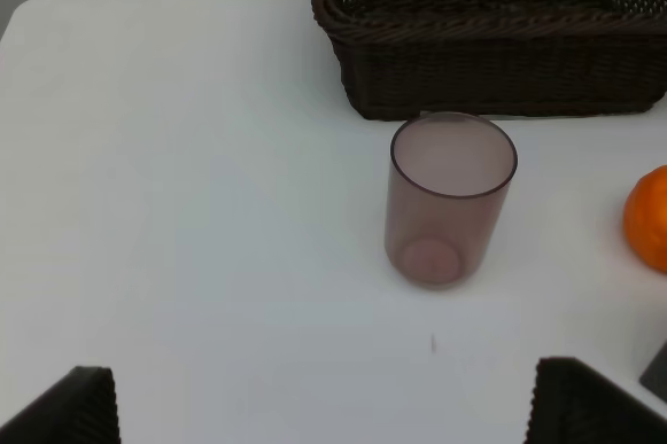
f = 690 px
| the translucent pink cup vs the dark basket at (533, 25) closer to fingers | the translucent pink cup |
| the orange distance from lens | 43.4 centimeters |
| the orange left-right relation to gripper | right |
